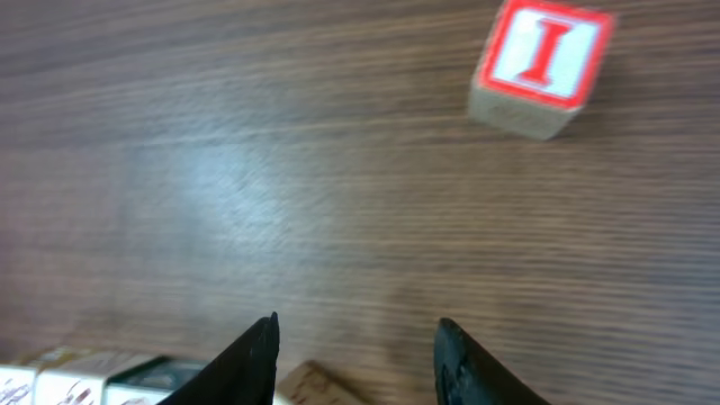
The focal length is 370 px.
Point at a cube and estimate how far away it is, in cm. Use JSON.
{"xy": [536, 74], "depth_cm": 10.5}
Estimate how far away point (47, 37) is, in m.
0.196
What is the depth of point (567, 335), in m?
0.122
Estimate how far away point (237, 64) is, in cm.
16.6
